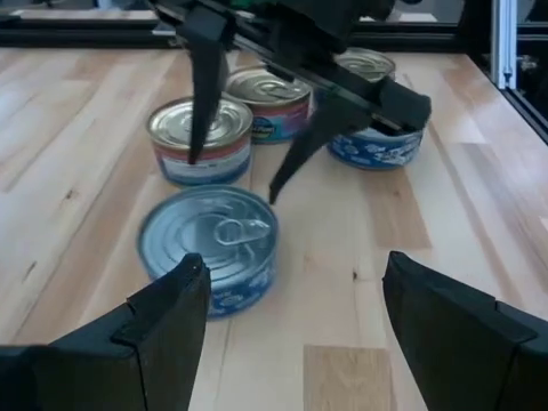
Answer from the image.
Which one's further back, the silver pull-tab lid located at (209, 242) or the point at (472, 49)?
The point at (472, 49)
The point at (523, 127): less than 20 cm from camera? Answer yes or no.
No
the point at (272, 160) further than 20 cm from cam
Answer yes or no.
Yes
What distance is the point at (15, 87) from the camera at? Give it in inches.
17 in
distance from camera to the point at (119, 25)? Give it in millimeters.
561 mm
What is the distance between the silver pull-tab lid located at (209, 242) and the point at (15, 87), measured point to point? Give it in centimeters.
39 cm
